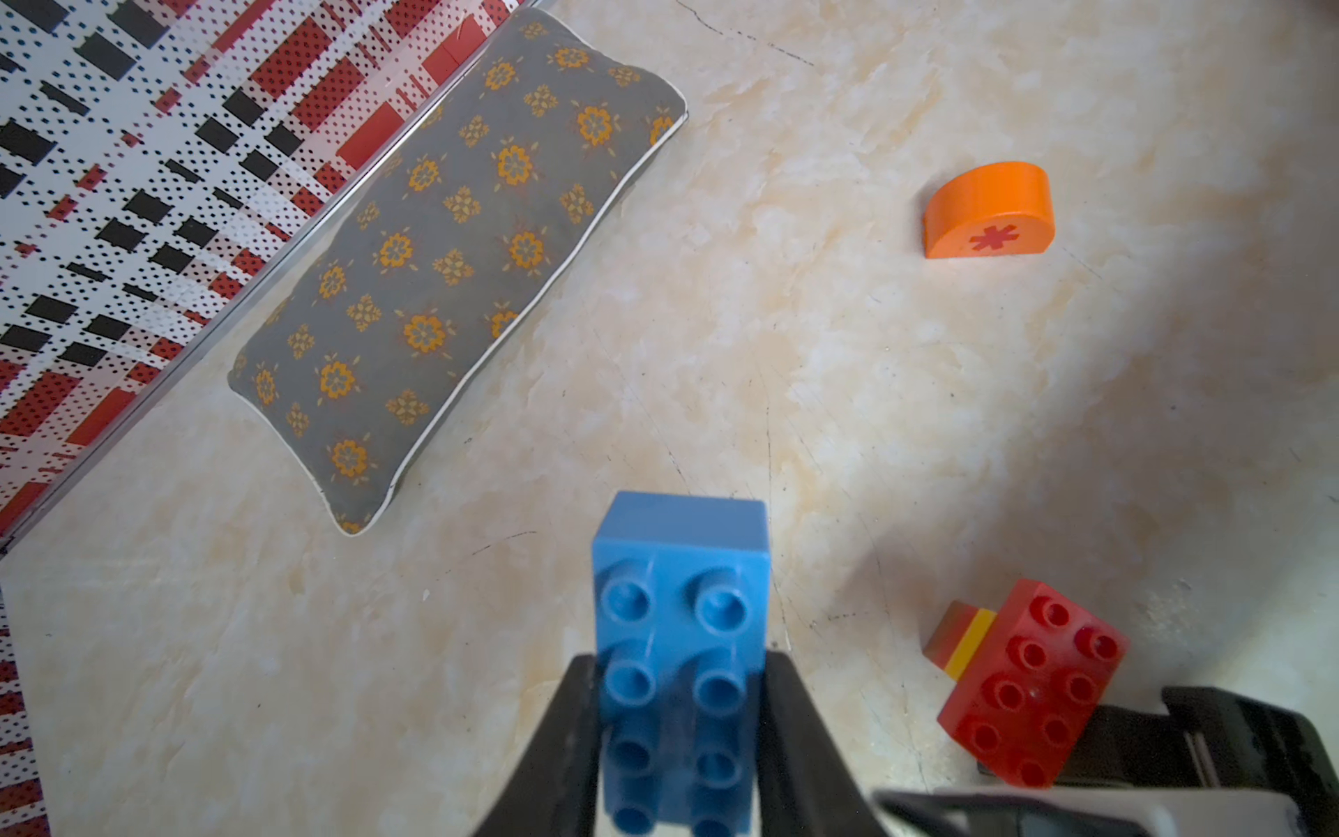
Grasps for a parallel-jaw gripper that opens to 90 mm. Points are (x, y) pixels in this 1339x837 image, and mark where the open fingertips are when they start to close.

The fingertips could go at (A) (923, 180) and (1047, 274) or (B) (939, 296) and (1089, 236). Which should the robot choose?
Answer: A

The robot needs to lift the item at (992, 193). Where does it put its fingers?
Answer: [[914, 255], [1054, 190]]

